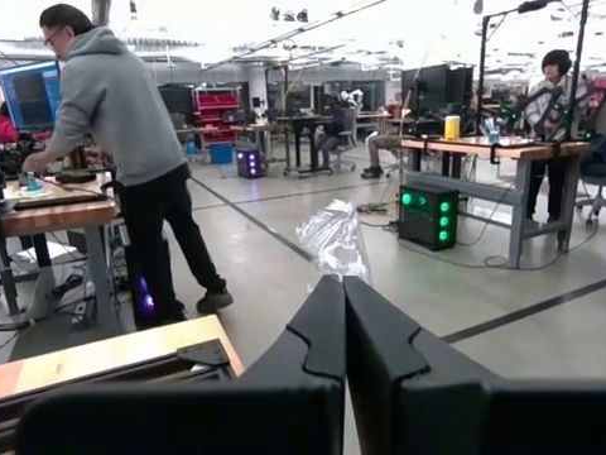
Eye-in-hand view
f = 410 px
**Tell me: pixel 326,309 or pixel 477,82, which is nearer the camera?
a) pixel 477,82
b) pixel 326,309**
b

**Which of these two is further from the camera: pixel 75,78, pixel 94,167?
a) pixel 94,167
b) pixel 75,78**
a

**Camera-wise, pixel 239,71 or pixel 164,187, which is closer?
a) pixel 239,71
b) pixel 164,187**
b

**How much is the distance from pixel 75,78 to pixel 94,167?
a) 1.40 m
b) 0.32 m
c) 0.15 m
d) 0.66 m**
d

